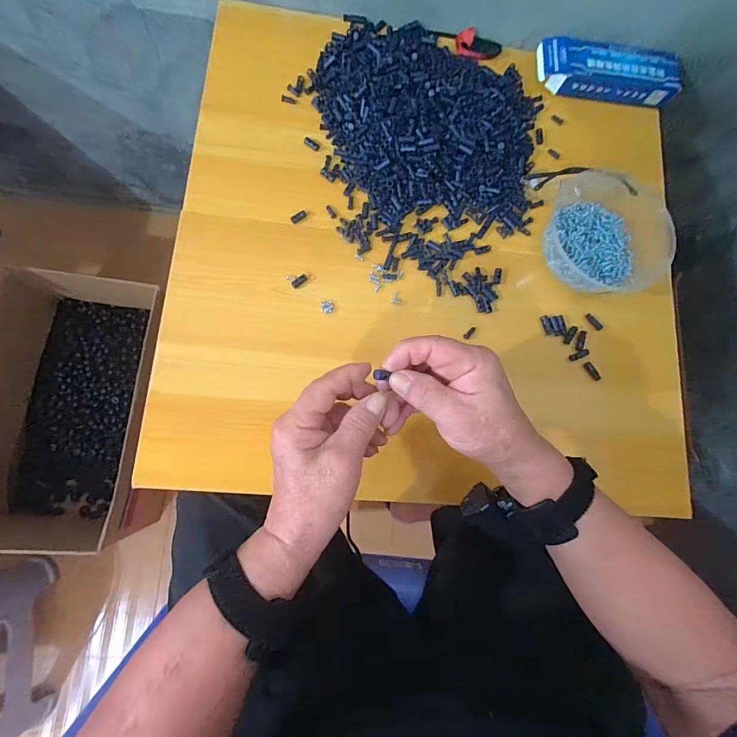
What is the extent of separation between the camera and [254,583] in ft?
0.775

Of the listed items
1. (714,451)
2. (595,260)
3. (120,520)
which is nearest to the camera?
(595,260)

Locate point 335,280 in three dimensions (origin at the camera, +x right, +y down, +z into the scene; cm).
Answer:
(-3.7, -9.9, 42.1)

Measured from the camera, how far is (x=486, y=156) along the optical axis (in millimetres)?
436

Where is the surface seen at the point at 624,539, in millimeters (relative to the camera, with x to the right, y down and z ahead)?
(196, 131, 288)

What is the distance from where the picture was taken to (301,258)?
0.423 meters

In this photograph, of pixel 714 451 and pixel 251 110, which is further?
pixel 714 451

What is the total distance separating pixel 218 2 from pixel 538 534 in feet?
2.237

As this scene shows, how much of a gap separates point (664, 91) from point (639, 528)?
0.537 metres

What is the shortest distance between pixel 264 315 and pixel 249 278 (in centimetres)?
4.5

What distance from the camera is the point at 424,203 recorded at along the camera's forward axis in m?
0.438

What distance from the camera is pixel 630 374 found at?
451mm

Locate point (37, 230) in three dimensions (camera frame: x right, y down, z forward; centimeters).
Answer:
(-80.6, -33.5, 91.6)

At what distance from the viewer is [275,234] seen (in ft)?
1.392

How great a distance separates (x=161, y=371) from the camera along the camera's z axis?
0.384m

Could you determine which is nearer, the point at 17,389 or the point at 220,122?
the point at 220,122

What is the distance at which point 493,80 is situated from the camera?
46.8cm

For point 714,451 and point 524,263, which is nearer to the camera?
point 524,263

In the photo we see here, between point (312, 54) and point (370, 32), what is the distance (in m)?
0.084

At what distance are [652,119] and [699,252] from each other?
44.8cm

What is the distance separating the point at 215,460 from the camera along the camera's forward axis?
1.270 ft

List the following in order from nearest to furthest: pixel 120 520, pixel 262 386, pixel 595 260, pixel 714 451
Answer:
1. pixel 262 386
2. pixel 595 260
3. pixel 120 520
4. pixel 714 451

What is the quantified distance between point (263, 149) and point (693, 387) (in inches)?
36.47
